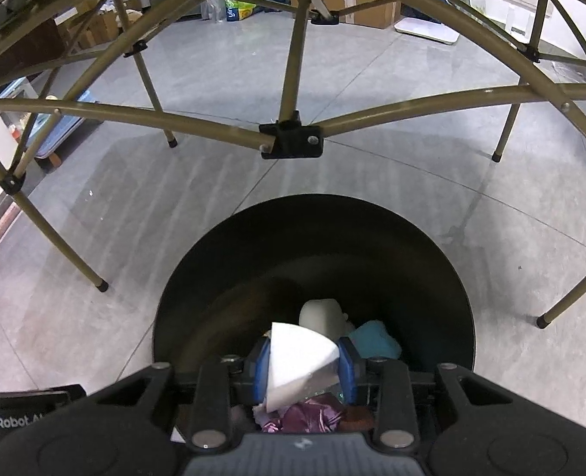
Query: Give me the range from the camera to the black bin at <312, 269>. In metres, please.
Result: 0.336 m
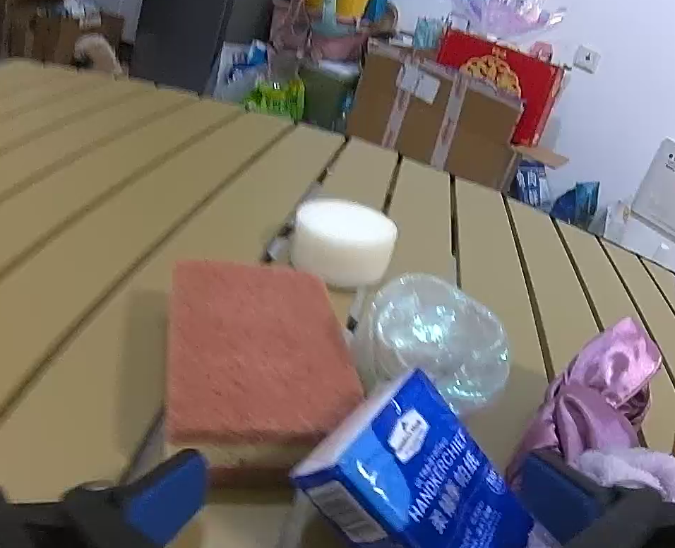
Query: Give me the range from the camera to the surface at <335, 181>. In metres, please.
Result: 0.453 m
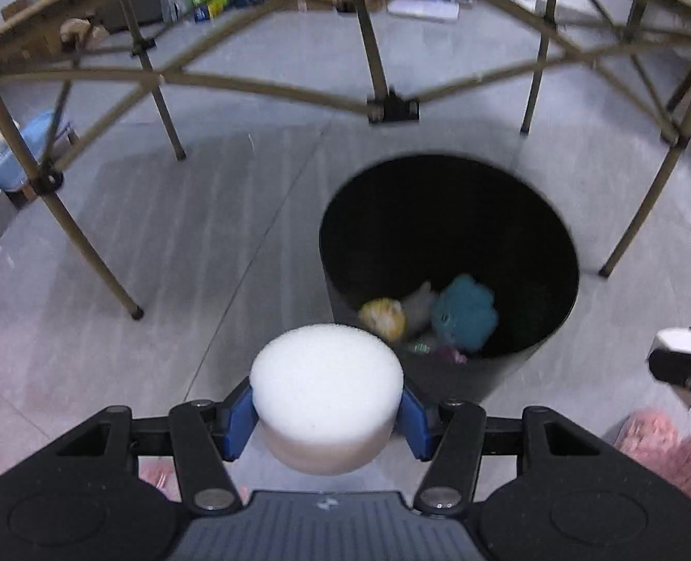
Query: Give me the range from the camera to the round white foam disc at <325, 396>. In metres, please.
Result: 0.121 m
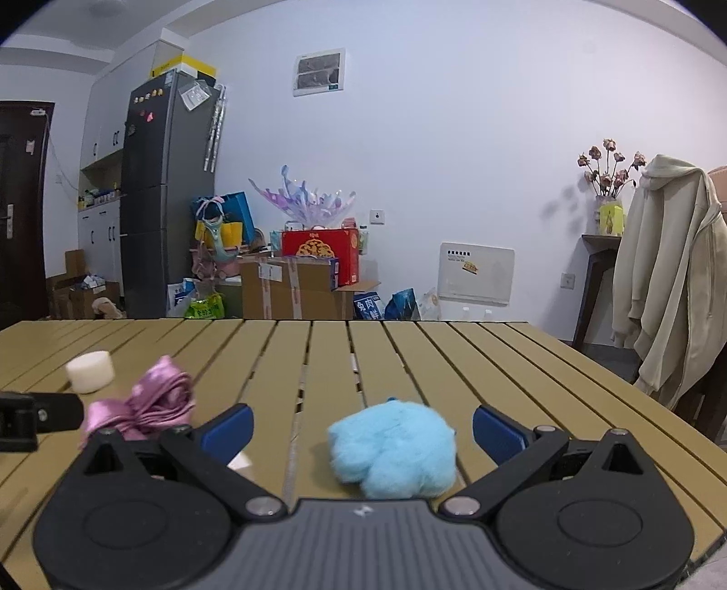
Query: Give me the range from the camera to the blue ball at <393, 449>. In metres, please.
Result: 0.195 m
